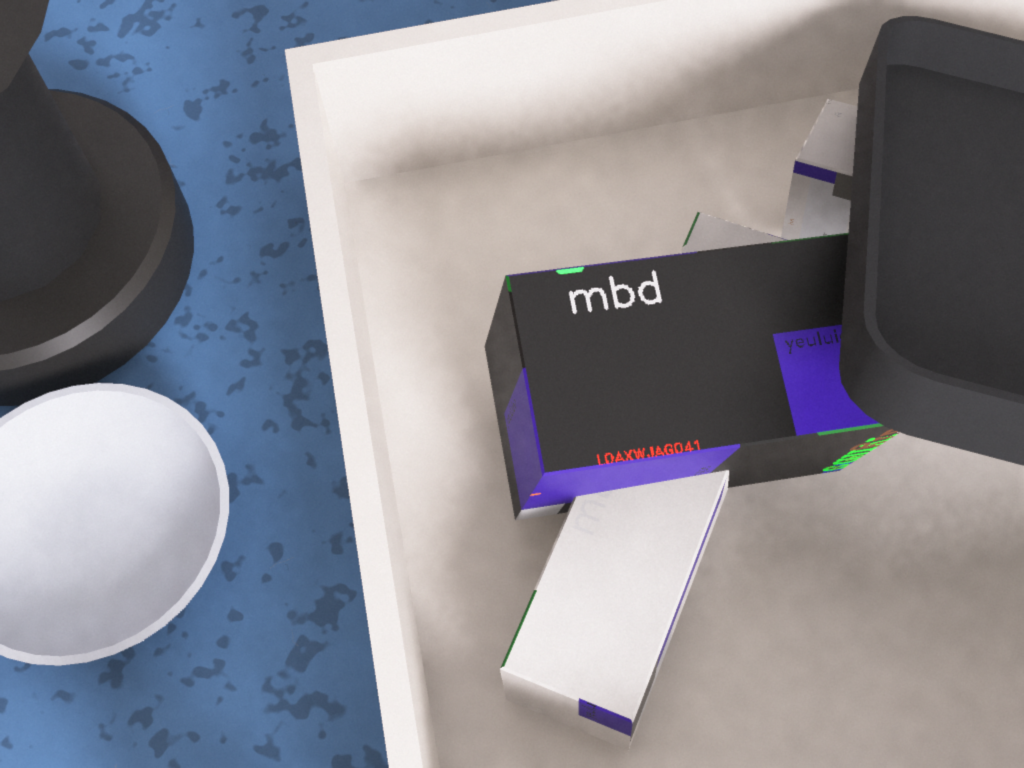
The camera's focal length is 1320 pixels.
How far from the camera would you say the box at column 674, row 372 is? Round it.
40 centimetres
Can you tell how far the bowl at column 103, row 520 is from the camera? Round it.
47 centimetres
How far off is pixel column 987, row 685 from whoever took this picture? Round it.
43 centimetres
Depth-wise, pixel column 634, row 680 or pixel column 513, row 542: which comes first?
pixel column 634, row 680
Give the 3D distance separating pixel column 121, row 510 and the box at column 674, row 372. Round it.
21 centimetres
